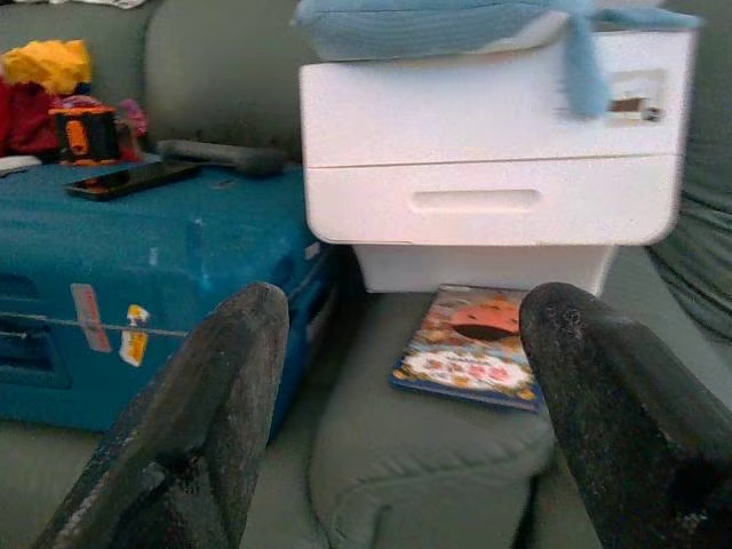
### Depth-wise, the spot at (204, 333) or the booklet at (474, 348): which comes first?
Pretty sure it's the spot at (204, 333).

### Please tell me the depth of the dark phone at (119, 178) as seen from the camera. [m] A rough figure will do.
Roughly 0.58 metres from the viewpoint.

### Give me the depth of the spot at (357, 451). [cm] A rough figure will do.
It's roughly 44 centimetres from the lens.

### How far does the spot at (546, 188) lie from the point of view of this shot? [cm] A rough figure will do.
It's 46 centimetres away.

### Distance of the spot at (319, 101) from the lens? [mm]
Roughly 490 millimetres from the viewpoint.

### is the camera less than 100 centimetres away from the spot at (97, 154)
yes

